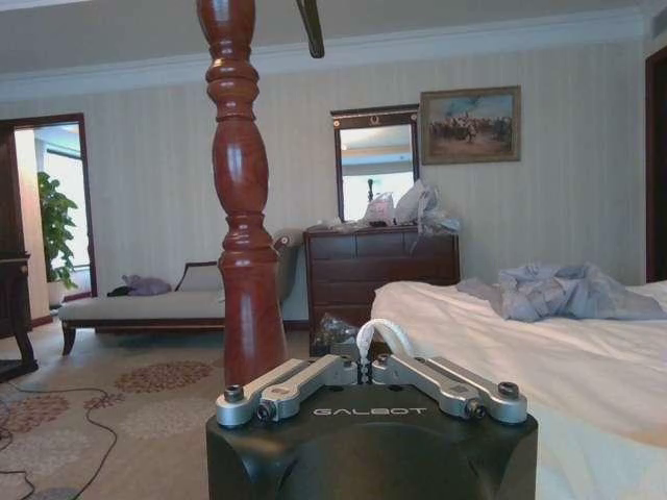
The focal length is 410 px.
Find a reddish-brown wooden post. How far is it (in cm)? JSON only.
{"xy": [255, 348], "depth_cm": 58.0}
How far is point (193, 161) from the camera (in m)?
3.681
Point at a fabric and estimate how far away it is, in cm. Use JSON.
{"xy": [534, 292], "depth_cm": 103.2}
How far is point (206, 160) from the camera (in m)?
3.664
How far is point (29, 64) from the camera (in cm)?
360.6
